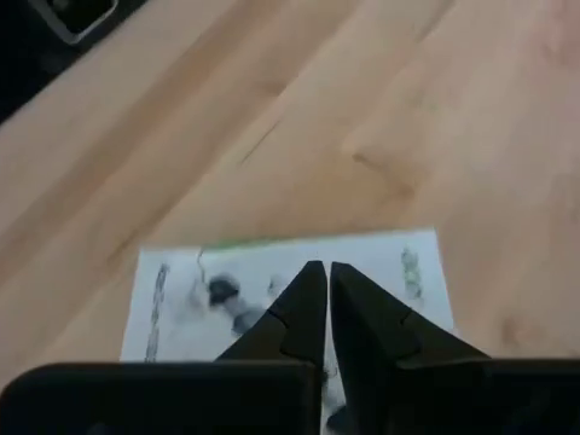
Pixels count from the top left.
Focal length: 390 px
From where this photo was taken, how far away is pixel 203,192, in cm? 18.7
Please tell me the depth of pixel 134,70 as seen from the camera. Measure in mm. 239
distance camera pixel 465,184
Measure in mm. 163
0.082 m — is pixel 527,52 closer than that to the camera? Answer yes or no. no
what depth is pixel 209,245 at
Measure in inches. 6.8
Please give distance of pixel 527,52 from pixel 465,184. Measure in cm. 8.4
